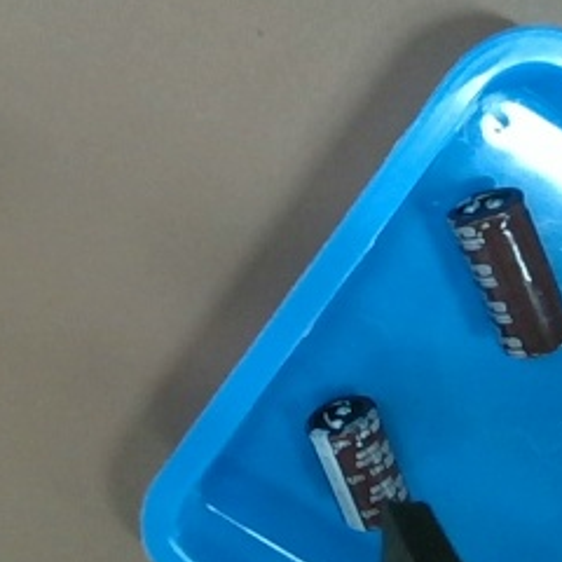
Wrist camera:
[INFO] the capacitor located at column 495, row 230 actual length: 65 mm
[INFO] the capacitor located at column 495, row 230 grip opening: 27 mm
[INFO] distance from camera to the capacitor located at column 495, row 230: 337 mm
